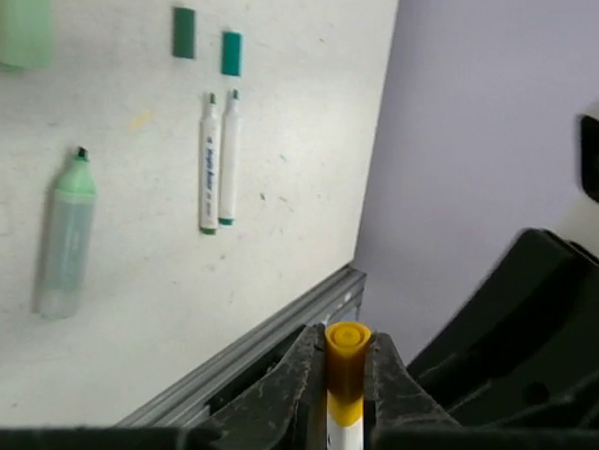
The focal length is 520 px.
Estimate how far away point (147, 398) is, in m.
0.433
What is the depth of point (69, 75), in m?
0.276
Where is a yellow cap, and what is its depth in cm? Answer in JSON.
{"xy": [348, 338], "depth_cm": 13.1}
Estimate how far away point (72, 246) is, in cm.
29.8
